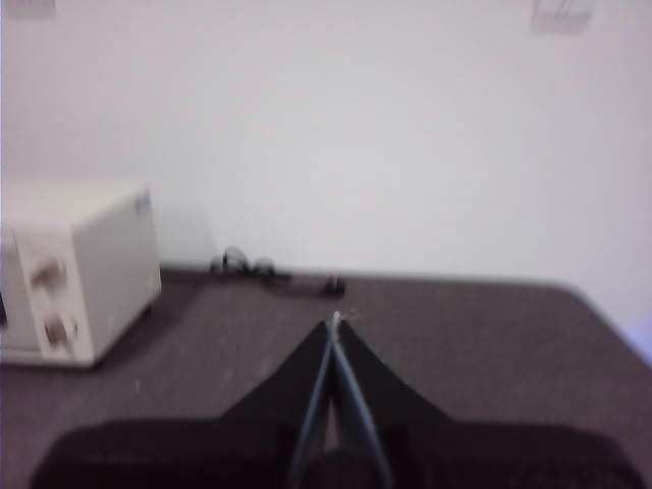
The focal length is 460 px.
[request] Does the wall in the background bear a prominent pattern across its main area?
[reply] No, the main area of the wall appears plain and smooth.
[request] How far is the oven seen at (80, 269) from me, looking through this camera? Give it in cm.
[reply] 51.3cm
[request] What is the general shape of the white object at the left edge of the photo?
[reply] Boxy, with flat sides
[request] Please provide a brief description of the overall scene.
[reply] The image is a blurry view of a dark surface in front of a plain, pale wall. A white appliance with knobs stands at the left, and a dark cable or power strip lies near the wall. The dark gripper extends into view from the bottom of the image.
